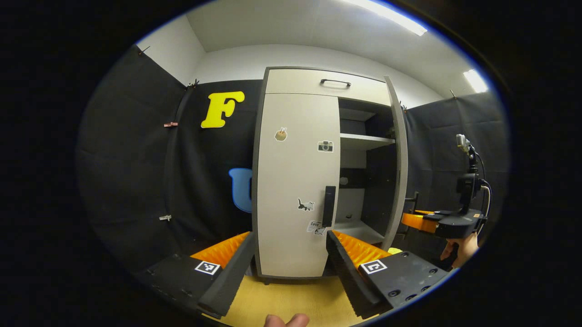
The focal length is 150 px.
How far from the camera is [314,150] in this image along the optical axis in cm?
43.8

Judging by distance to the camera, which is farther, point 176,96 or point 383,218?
point 176,96

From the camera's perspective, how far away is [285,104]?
0.447m

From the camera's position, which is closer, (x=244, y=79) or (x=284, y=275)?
(x=284, y=275)

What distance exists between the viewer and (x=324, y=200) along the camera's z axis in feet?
1.311

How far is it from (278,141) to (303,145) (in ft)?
0.260

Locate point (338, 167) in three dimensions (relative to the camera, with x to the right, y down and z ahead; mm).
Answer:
(152, 7, 433)

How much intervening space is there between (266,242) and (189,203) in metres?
0.676

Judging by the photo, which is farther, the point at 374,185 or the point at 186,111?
the point at 186,111

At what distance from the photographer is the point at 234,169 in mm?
828

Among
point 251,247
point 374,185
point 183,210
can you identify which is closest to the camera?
point 251,247

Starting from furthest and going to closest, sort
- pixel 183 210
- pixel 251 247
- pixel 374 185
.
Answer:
pixel 183 210 > pixel 374 185 > pixel 251 247

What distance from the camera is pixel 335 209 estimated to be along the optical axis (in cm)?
43.0

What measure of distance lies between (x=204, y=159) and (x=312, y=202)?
739 millimetres

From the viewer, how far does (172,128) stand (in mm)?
716

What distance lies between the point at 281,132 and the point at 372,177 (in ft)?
1.705

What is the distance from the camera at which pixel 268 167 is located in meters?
0.439

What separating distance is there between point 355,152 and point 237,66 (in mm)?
1200

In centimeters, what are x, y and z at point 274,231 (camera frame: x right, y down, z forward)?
(-5.2, 24.8, 43.8)

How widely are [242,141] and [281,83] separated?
49.1 centimetres

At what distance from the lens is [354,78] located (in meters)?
0.449

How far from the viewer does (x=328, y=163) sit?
0.435 m

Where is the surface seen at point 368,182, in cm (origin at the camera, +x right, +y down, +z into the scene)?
(41.6, 10.0, 69.2)
